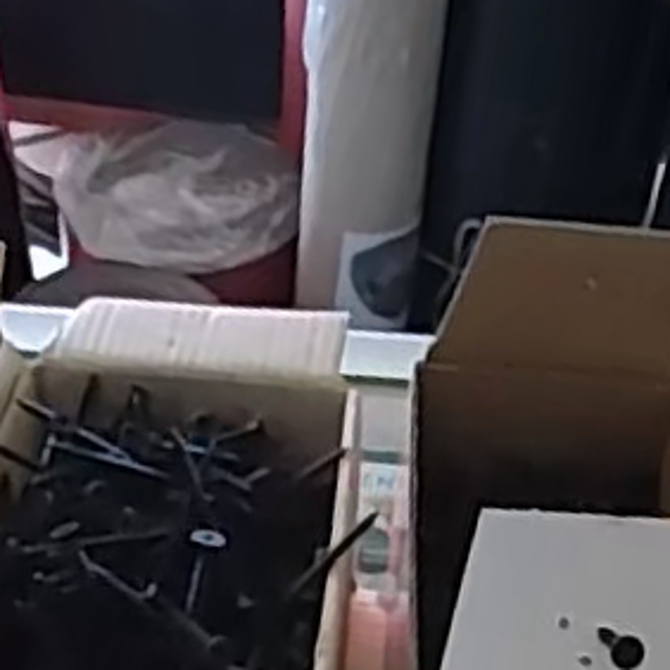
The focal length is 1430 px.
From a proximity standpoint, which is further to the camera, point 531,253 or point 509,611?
point 531,253

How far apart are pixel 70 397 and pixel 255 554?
8.4 cm

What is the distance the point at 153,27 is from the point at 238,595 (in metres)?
1.404

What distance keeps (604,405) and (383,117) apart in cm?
84.6

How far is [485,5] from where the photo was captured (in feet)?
4.157

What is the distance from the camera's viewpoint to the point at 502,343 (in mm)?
406

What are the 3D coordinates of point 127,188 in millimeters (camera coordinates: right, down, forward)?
(-212, -149, 1470)

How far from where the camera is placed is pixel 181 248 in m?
1.457

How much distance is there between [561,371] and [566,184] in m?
0.944

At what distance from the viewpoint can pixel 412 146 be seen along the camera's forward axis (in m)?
1.277

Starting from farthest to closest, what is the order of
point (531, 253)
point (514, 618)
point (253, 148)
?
1. point (253, 148)
2. point (531, 253)
3. point (514, 618)

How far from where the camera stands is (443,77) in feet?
4.241

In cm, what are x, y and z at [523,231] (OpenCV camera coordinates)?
(5.1, -2.8, 38.8)

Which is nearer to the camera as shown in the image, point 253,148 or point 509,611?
point 509,611

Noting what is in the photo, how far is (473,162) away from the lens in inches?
52.19

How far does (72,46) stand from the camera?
1682mm

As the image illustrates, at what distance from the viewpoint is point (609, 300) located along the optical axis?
0.397 m

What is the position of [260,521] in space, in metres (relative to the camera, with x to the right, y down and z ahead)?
(-0.019, 0.047, 0.357)

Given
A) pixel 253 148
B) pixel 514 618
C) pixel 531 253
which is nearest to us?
pixel 514 618

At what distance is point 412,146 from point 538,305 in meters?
0.893

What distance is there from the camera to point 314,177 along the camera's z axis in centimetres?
132.4

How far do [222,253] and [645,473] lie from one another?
105.9 centimetres
